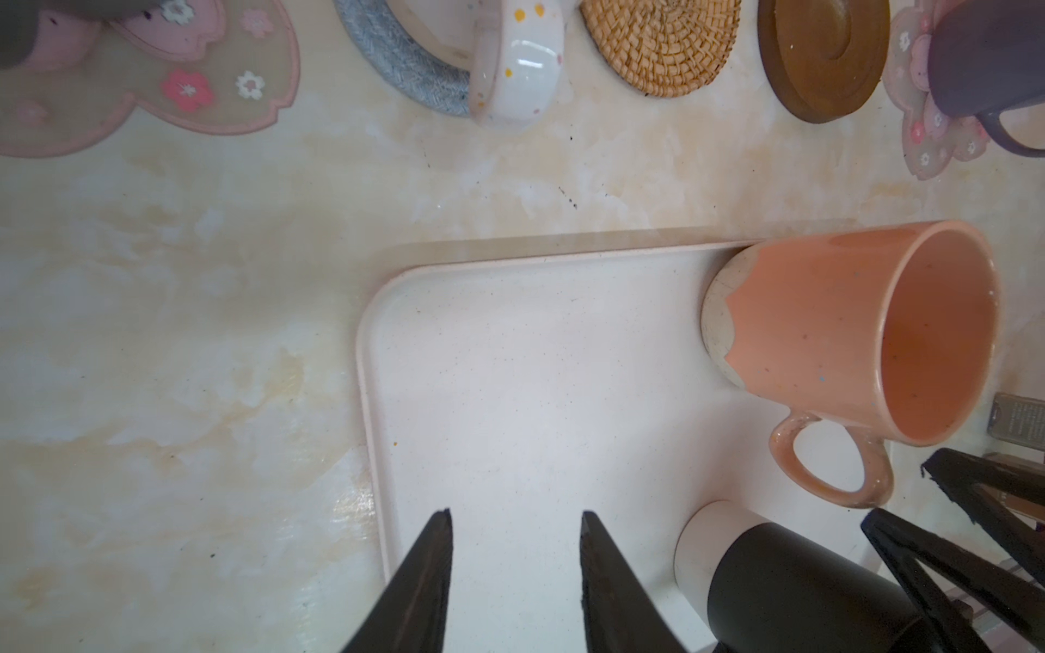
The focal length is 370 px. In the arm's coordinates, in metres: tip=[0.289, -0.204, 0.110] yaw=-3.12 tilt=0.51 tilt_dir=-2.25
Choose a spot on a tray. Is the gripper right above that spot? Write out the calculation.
Tray: at (549, 400)
Where the gripper would land: (453, 411)
Offset right in the image ≈ 0.052 m
Offset up in the image ≈ 0.000 m
Image right, in the arm's axes = (cos(yaw), sin(yaw)) = (cos(-3.12), sin(-3.12)) = (-1.000, -0.022)
Image up, in the arm's axes = (-sin(yaw), cos(yaw)) = (0.022, -1.000)
Move = offset right · image right + offset up · image up = 0.052 · (-1.000, -0.022) + 0.000 · (0.022, -1.000) = (-0.052, -0.001) m
New position = tip + move = (0.289, -0.204) + (-0.052, -0.001) = (0.237, -0.205) m
Distance to move = √((-0.052)² + (-0.001)²) = 0.052 m
Lined up (within 0.02 m)? 0.052 ≥ 0.02, so no
